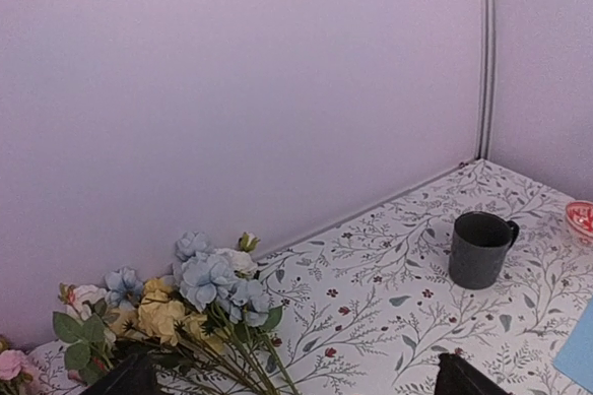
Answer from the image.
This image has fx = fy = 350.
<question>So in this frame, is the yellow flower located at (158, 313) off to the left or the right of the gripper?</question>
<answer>Left</answer>
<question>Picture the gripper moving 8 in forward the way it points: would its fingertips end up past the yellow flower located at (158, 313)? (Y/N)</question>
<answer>N</answer>
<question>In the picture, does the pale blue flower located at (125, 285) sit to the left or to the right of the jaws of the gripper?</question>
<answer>Left</answer>
